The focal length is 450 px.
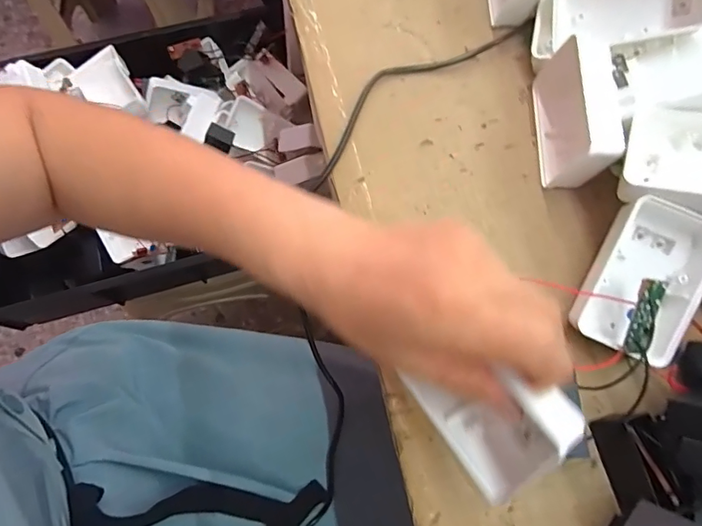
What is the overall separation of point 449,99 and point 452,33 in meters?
0.061

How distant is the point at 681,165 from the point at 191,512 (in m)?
0.457

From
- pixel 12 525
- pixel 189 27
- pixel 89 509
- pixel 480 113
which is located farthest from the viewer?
pixel 189 27

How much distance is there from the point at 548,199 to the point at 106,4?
5.315 ft

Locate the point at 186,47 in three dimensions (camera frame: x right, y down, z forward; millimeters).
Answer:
(-230, -301, 634)

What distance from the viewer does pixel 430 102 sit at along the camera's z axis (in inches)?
13.38

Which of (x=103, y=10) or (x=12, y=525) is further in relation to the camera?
(x=103, y=10)

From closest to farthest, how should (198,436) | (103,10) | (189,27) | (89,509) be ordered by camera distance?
1. (89,509)
2. (198,436)
3. (189,27)
4. (103,10)

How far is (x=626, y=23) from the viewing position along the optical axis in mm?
303

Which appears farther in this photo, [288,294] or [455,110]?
[455,110]

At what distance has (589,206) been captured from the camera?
32.0 cm

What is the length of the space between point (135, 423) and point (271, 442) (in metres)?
0.138

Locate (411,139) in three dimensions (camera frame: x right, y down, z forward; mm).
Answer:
(44, -89, 329)

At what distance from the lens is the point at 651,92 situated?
0.287 m

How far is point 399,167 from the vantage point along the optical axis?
323 millimetres

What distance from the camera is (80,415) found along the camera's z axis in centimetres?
34.9

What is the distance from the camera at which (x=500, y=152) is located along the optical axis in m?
0.332

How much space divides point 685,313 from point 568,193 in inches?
4.16

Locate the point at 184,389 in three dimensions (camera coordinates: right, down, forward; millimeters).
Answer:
(-158, 121, 431)

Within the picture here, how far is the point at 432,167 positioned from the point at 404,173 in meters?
0.021

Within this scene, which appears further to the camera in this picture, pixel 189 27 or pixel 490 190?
pixel 189 27

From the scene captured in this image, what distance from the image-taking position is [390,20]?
1.196 ft

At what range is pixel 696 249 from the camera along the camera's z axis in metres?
0.281
